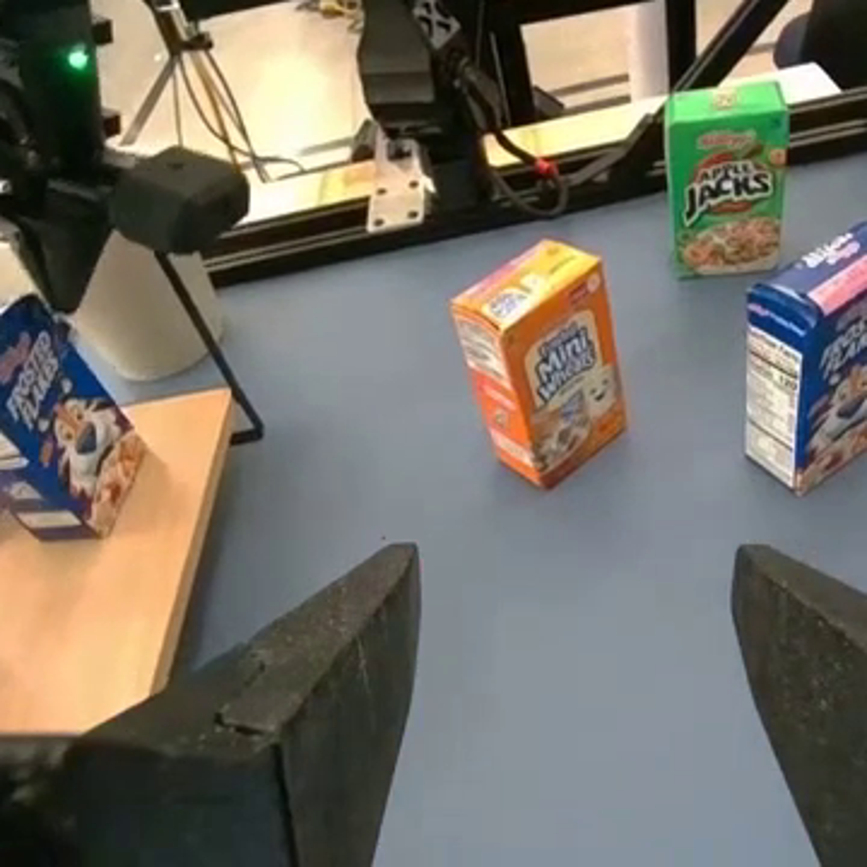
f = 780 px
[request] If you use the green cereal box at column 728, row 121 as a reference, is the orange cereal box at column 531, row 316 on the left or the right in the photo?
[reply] left
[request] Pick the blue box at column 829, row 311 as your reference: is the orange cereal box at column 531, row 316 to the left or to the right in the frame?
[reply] left
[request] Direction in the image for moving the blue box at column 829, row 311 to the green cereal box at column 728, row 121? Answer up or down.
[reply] up
